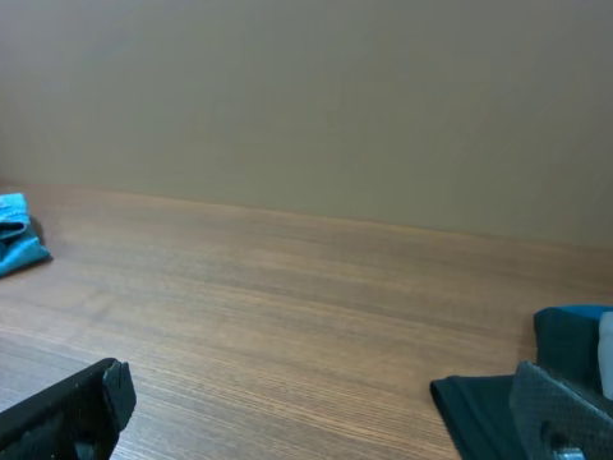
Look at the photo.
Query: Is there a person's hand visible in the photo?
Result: no
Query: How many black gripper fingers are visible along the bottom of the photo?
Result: two
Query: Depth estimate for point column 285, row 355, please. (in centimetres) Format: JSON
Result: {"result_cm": 37.9}
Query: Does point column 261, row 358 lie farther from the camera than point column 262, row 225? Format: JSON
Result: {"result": false}
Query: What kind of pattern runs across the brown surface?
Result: wood grain
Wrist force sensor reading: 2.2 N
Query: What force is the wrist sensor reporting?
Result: 2.2 N
